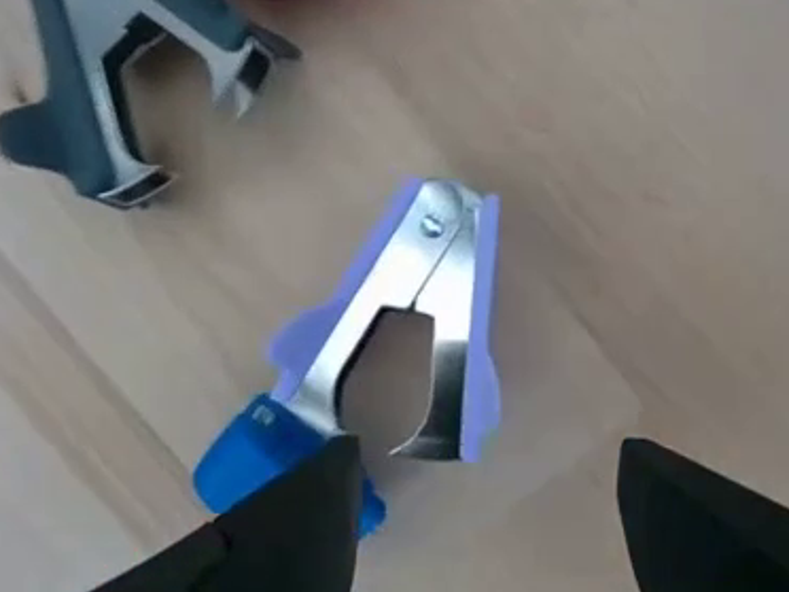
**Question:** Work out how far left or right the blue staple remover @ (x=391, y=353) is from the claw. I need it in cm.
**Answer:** Left by 1.9 cm

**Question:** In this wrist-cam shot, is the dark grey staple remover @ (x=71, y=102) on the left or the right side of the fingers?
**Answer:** Left

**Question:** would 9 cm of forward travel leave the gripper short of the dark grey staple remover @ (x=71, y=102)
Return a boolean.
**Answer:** False

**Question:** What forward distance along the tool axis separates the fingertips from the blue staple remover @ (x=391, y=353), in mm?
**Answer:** 47 mm

